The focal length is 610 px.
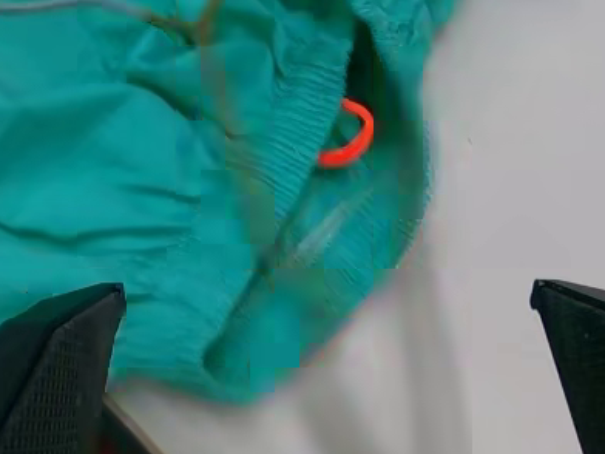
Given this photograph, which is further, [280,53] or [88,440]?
[280,53]

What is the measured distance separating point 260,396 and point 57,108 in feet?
0.338

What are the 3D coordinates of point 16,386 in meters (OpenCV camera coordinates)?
(-0.032, 0.018, 0.065)

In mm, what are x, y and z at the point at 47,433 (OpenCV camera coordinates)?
(-29, 24, 68)

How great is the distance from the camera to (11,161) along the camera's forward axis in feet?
0.538

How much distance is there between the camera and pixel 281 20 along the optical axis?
19.5cm

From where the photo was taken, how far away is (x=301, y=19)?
0.647ft

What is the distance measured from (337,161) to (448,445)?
100mm

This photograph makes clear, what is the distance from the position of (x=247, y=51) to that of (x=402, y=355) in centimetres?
11.1

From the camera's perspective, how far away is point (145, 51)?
0.607 ft

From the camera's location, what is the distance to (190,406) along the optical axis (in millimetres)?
176

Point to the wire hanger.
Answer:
(202, 31)

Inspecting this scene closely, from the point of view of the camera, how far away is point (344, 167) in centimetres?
20.2

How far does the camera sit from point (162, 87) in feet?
0.602

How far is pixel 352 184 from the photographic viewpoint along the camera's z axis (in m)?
0.205

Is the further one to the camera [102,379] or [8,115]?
[8,115]

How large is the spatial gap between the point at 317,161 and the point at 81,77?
76 millimetres
